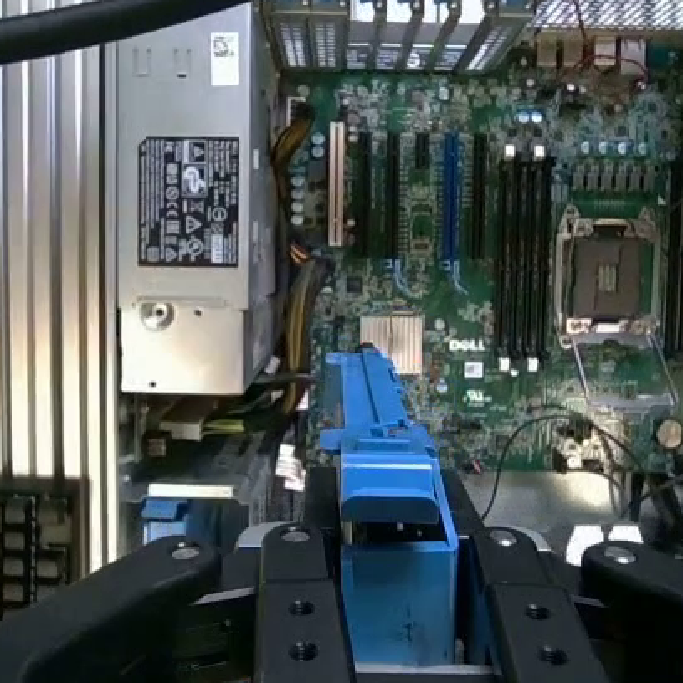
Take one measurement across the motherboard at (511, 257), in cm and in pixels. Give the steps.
Physical span ≈ 29.7 cm
Endpoints: (510, 61), (513, 468)
Span in the image = √((513 - 510)² + (468 - 61)²) = 407 px
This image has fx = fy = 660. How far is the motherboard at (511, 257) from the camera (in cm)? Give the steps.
Distance = focal length × physical span / span in the image = 660 × 29.7 / 407 = 48.2 cm
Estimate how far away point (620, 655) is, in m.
0.100
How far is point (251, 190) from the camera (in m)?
0.337
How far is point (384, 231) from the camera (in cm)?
47.6
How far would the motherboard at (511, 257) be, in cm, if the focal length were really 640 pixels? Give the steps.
Distance = focal length × physical span / span in the image = 640 × 29.7 / 407 = 46.7 cm
